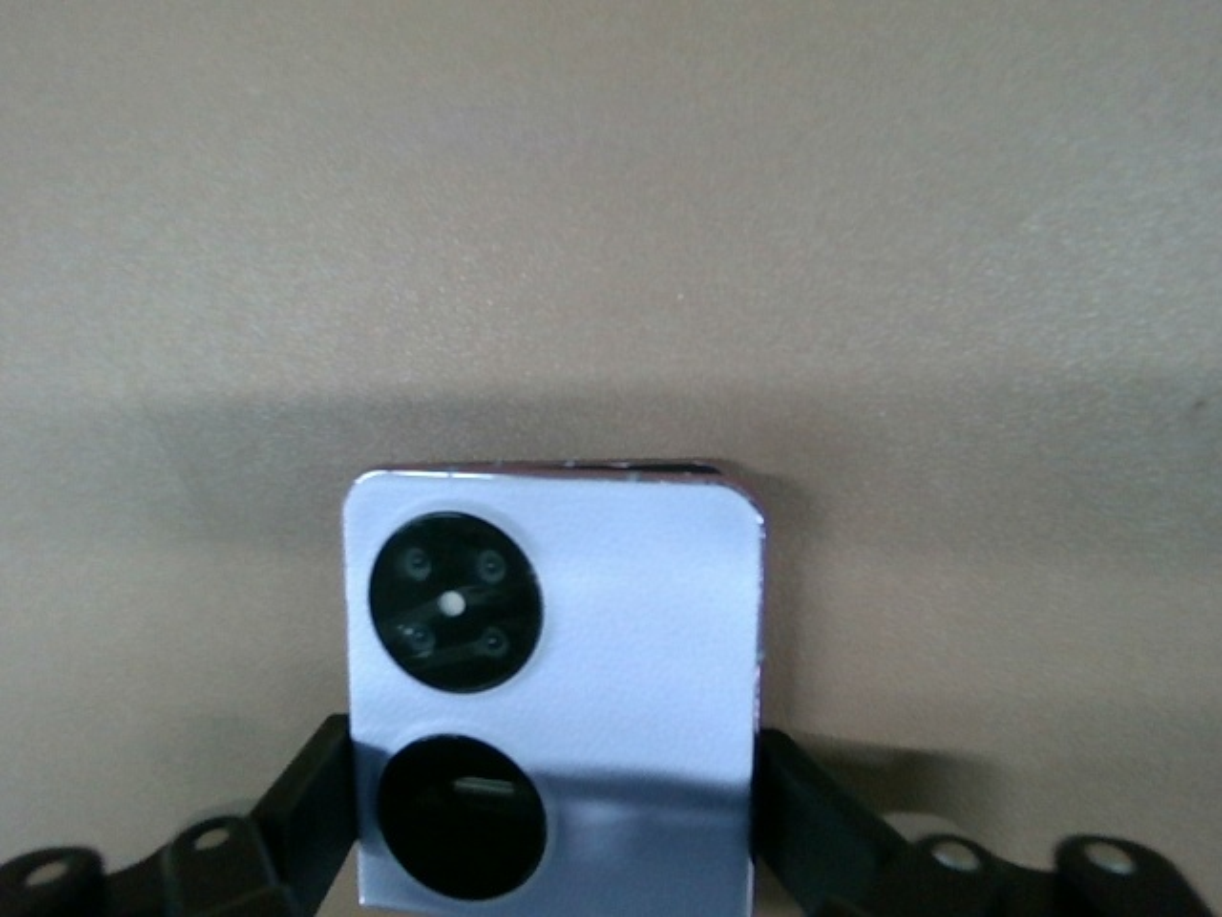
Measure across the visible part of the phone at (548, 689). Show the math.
Physical size ≈ 7.1 cm
Endpoints: (350, 689), (757, 689)
Size in the image = 757 - 350 = 407 px
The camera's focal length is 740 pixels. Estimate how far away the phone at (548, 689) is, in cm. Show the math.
Distance = focal length × physical size / size in the image = 740 × 7.1 / 407 = 12.9 cm
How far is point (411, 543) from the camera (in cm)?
12.4
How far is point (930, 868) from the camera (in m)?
0.102
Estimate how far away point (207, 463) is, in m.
0.154
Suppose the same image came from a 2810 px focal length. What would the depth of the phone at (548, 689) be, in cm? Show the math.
Distance = focal length × physical size / size in the image = 2810 × 7.1 / 407 = 49.0 cm
